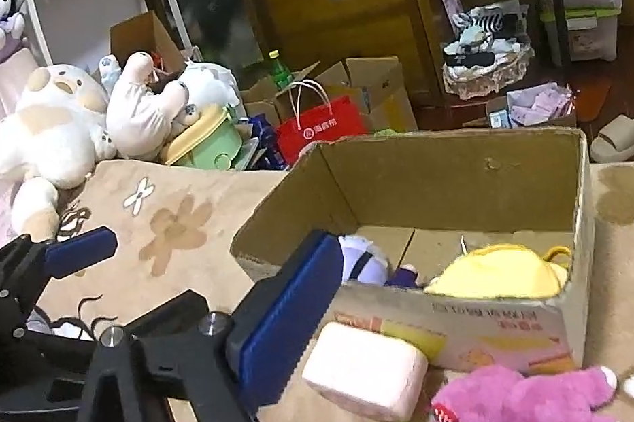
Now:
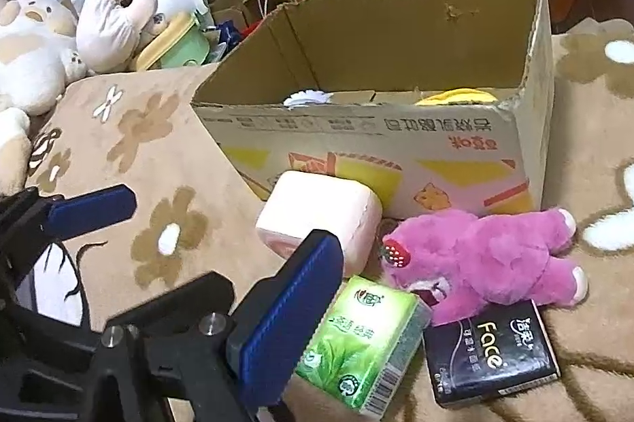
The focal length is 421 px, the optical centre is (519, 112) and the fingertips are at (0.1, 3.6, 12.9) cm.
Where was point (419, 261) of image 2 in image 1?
out of view
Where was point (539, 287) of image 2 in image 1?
out of view
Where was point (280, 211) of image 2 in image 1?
[327, 366]
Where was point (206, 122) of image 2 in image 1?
[246, 269]
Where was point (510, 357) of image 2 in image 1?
out of view
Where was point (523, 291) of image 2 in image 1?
out of view
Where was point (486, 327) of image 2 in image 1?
out of view
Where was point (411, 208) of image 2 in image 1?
[456, 362]
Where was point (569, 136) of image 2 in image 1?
[610, 285]
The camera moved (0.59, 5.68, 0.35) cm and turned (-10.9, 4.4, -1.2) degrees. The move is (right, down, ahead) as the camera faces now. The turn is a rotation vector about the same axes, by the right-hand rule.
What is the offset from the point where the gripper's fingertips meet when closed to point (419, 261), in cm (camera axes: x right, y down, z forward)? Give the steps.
Match in image 1: out of view, so can't triangulate
Estimated depth ~ 21.3 cm
Right of the camera ~ -5.4 cm
Down from the camera ~ 8.1 cm
From the fingertips = (right, down, depth) - fingertips = (-5.4, 8.1, 21.3) - (0.1, 3.6, 12.9) = (-5.5, 4.5, 8.4) cm
Would closing now pinch that exact spot? no
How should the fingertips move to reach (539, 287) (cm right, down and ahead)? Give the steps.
Match in image 1: out of view, so can't triangulate
Estimated depth ~ 21.1 cm
Right of the camera ~ 1.1 cm
Down from the camera ~ 9.3 cm
From the fingertips = (right, down, depth) - fingertips = (1.1, 9.3, 21.1) - (0.1, 3.6, 12.9) = (1.0, 5.7, 8.2) cm
Would closing now pinch that exact spot? no
